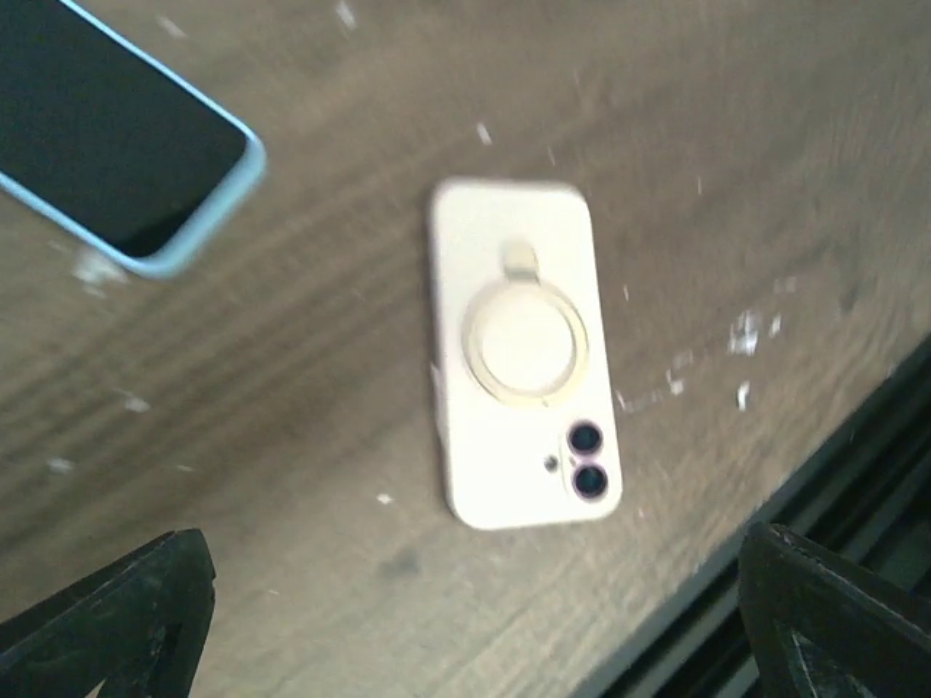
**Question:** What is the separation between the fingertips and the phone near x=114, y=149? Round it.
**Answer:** 0.22m from the fingertips.

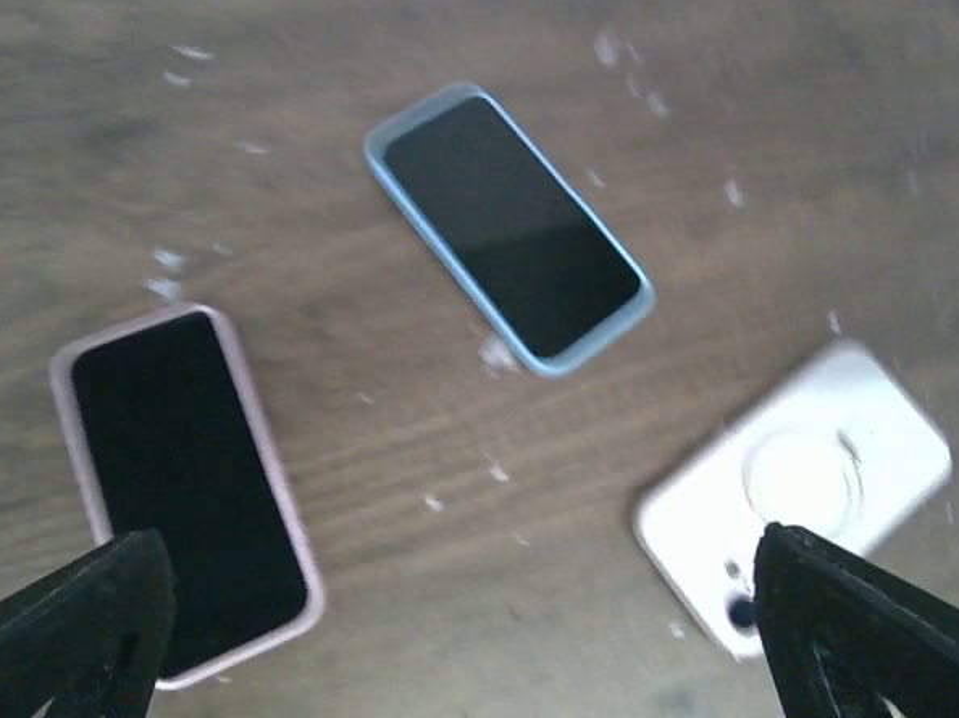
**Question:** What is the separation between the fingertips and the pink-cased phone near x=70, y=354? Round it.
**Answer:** 0.26m from the fingertips.

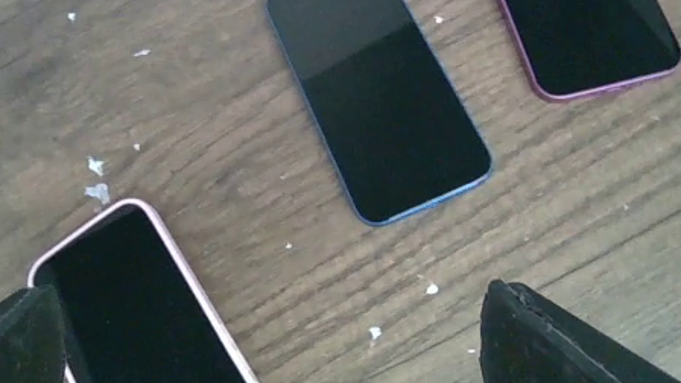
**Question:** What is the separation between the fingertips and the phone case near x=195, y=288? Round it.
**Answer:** 0.20m from the fingertips.

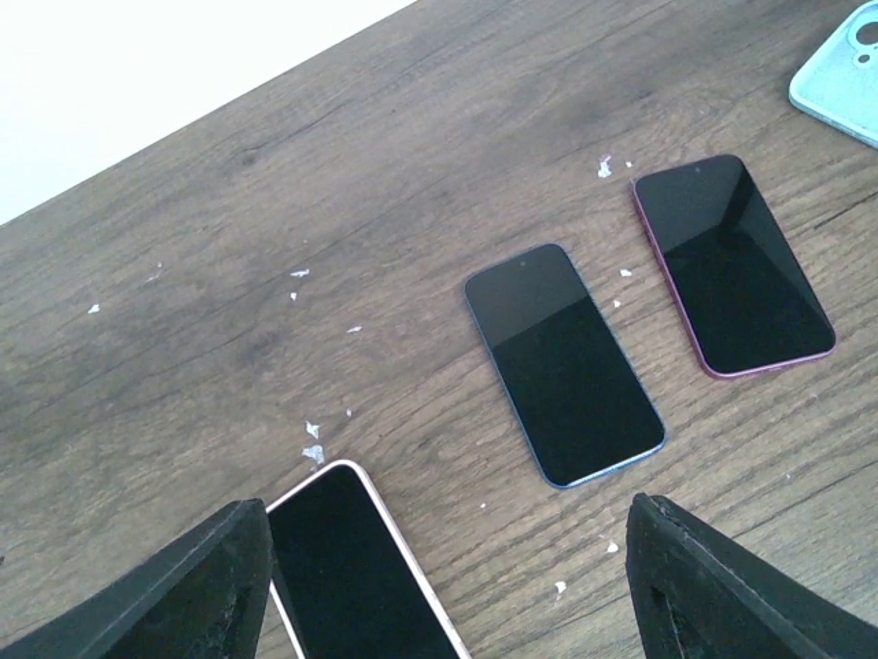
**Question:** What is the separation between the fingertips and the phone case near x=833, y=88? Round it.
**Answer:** 0.43m from the fingertips.

